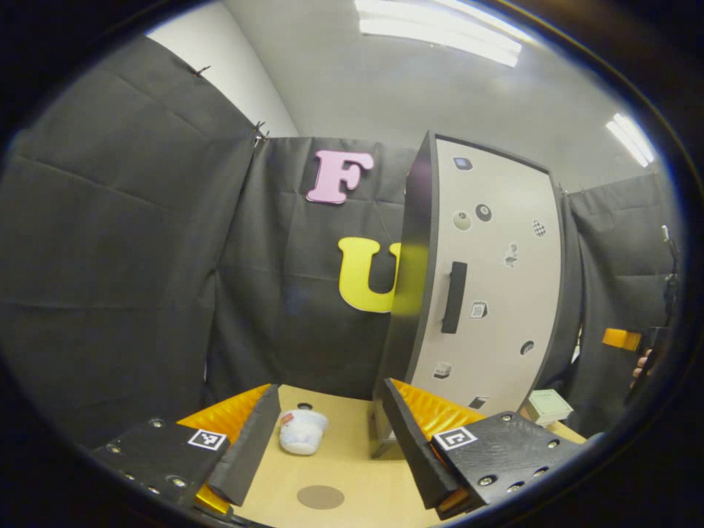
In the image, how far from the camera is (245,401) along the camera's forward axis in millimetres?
108

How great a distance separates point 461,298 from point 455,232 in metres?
0.144

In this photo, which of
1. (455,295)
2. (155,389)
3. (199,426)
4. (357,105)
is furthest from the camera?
(357,105)

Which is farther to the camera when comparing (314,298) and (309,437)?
(314,298)

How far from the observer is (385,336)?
92.9 centimetres

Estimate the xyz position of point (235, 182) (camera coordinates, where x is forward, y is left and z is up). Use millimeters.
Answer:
(1061, 605, 500)

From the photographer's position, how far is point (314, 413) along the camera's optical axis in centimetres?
57.8

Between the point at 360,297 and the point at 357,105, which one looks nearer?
the point at 360,297

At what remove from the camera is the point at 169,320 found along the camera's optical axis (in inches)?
27.33

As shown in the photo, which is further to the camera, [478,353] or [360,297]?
[360,297]

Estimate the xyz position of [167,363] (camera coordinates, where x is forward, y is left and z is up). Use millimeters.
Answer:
(646, 739, -460)

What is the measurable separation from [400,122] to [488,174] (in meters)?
2.516

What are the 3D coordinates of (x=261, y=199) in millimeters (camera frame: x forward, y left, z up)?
(1060, 443, 366)

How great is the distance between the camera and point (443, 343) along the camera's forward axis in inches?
16.57

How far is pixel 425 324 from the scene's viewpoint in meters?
0.418

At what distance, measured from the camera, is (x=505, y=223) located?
0.444 meters

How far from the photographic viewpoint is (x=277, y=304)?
95.0cm

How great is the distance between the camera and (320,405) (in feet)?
2.541

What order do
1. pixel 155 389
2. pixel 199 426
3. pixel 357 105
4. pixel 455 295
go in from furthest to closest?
pixel 357 105 → pixel 155 389 → pixel 455 295 → pixel 199 426

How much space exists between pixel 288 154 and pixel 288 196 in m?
0.322

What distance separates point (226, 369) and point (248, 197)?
0.987 m

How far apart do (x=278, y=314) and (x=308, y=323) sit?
0.138 m

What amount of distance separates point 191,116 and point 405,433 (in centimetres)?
125.0
